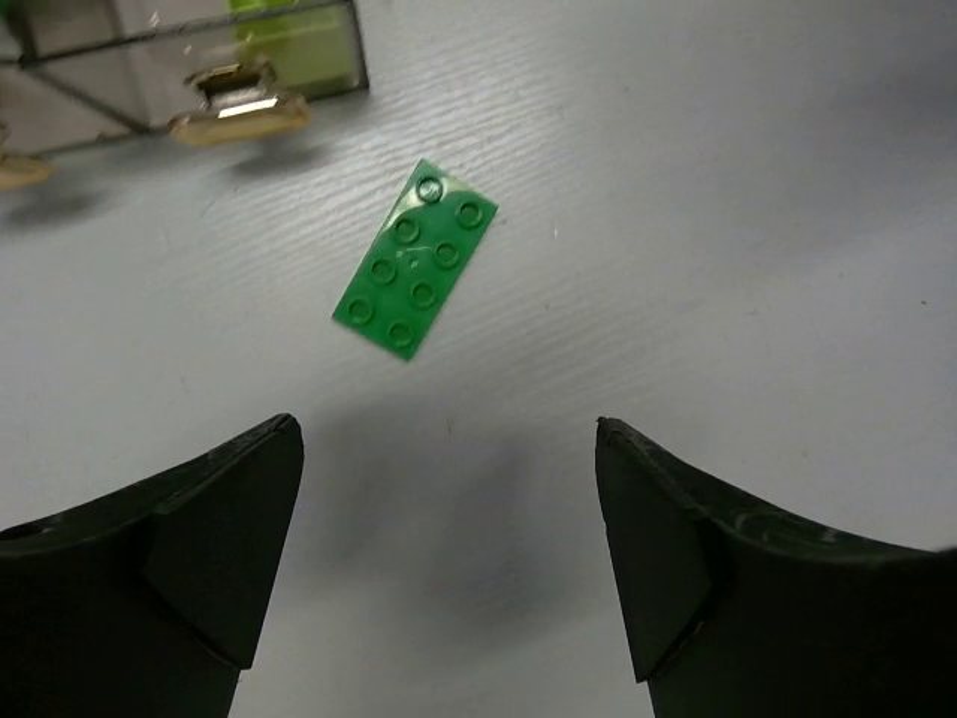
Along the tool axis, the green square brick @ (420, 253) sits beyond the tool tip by 7.8 cm.
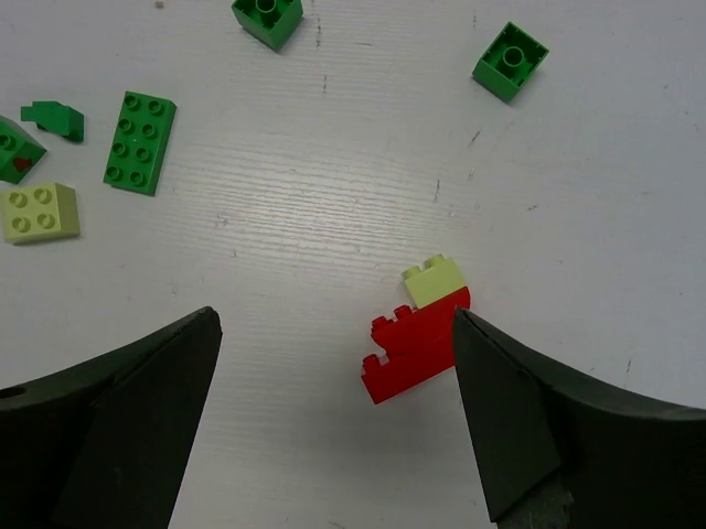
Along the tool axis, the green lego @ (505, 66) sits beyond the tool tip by 19.0 cm.
